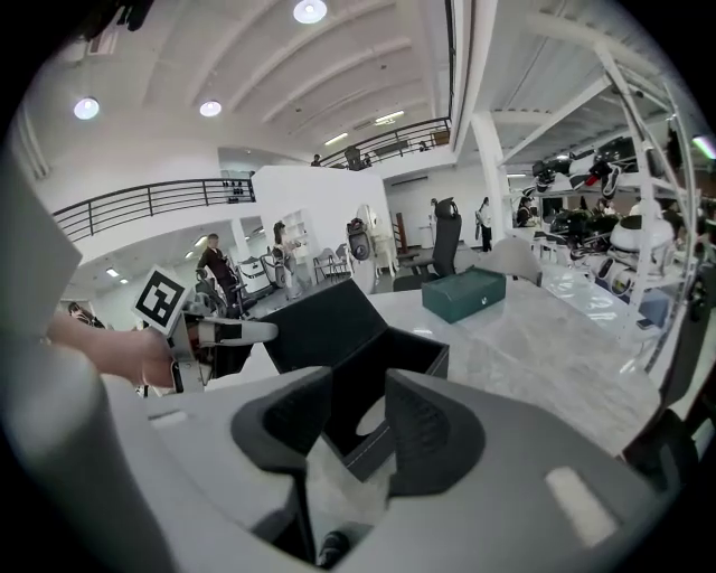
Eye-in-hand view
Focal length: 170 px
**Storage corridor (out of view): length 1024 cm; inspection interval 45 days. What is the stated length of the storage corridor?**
1024 cm

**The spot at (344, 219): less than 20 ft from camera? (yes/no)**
Yes

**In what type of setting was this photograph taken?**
A large, white indoor workspace

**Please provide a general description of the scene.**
A gripper with two dark fingers is positioned over an open black box on a light, marbled tabletop, with a closed green box nearby. Behind the table is a spacious white room containing several people, office chairs and shelving. An upper level with dark railings is visible in the background.

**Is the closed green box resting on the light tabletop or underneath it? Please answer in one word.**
On

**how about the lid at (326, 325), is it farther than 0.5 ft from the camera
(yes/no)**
Yes

